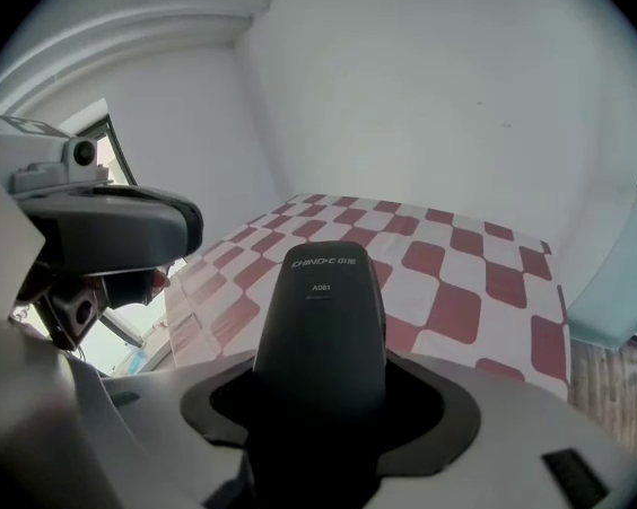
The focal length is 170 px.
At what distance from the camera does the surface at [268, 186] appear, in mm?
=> 1528 millimeters
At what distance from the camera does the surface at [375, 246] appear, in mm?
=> 317 millimeters
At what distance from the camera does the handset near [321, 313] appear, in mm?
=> 82 millimeters
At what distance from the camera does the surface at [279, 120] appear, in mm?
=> 1097 millimeters
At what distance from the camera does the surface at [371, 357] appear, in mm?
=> 67 millimeters
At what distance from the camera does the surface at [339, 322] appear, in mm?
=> 79 millimeters
